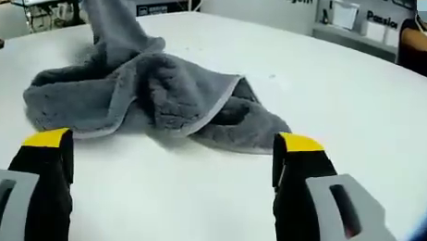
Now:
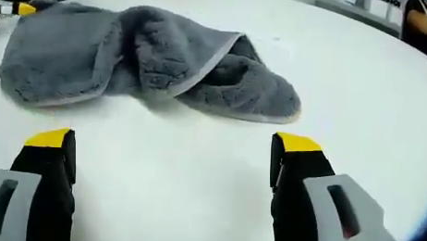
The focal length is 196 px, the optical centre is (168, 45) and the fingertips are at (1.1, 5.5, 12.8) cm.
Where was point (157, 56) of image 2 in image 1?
[172, 100]
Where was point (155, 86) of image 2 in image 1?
[171, 127]
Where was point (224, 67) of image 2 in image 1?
[228, 109]
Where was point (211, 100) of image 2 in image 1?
[217, 137]
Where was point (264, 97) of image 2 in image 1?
[262, 134]
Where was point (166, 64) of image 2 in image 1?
[180, 108]
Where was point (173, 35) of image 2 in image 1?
[184, 81]
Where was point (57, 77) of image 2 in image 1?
[74, 113]
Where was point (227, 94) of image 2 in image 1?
[231, 132]
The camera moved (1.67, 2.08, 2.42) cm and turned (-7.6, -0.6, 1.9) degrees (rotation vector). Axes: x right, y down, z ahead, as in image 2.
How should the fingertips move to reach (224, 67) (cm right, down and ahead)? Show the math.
In image 1: (228, 109)
Lens distortion: too large to triangulate
Depth ≈ 19.3 cm
Right of the camera ≈ 5.7 cm
Down from the camera ≈ 2.2 cm
Offset = (right, down, depth) − fingertips = (5.7, 2.2, 19.3) − (1.1, 5.5, 12.8) = (4.6, -3.3, 6.5) cm
Is that point where the fingertips would close? no
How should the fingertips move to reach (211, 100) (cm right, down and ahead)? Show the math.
In image 1: (217, 137)
Lens distortion: too large to triangulate
Depth ≈ 17.7 cm
Right of the camera ≈ 4.1 cm
Down from the camera ≈ 5.2 cm
Offset = (right, down, depth) − fingertips = (4.1, 5.2, 17.7) − (1.1, 5.5, 12.8) = (3.0, -0.3, 4.9) cm
Is that point where the fingertips would close? no
